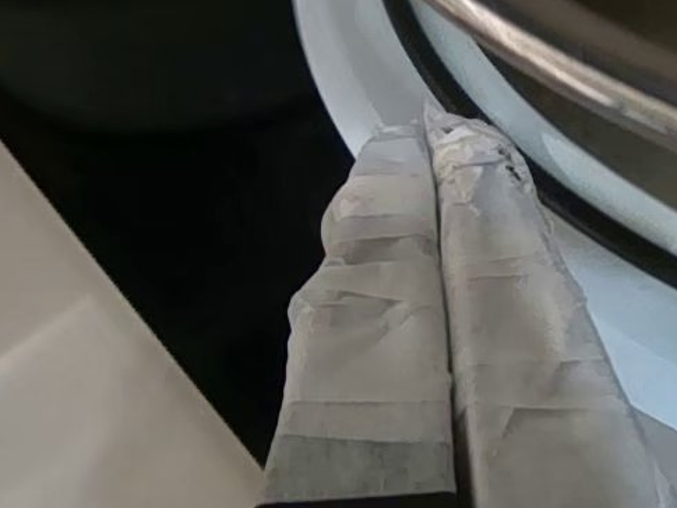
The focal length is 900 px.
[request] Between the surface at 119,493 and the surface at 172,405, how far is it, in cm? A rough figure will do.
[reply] 3 centimeters or so.
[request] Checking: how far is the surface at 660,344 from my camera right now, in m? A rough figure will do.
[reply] Approximately 0.15 meters.
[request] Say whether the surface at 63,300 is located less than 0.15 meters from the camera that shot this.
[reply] No.
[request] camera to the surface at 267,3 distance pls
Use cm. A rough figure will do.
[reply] Estimated at 39 centimeters.
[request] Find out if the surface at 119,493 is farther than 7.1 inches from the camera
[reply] Yes.
